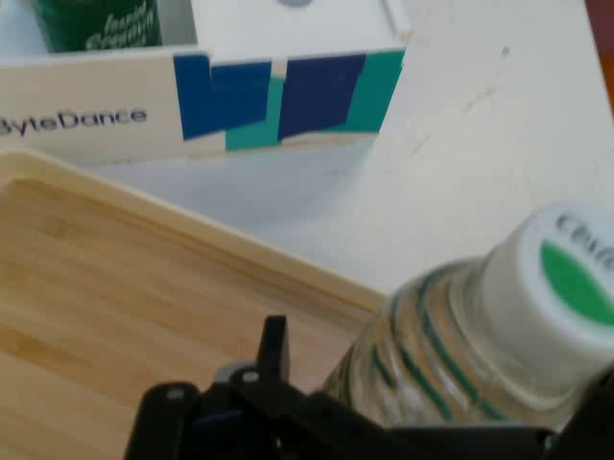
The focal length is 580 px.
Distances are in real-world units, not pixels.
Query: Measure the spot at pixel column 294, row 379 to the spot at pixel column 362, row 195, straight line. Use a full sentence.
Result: Measured in 3D, the distance from the spot at pixel column 294, row 379 to the spot at pixel column 362, row 195 is 116 mm.
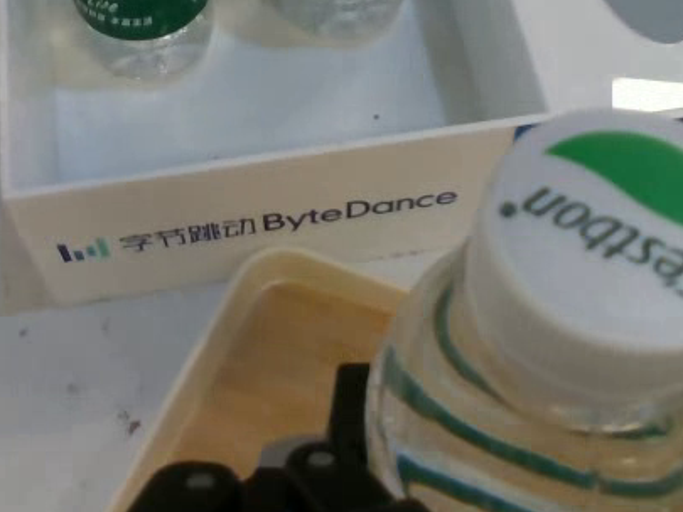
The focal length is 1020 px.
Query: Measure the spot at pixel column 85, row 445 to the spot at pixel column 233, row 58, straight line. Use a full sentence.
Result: Measured in 3D, the distance from the spot at pixel column 85, row 445 to the spot at pixel column 233, row 58 is 191 mm.
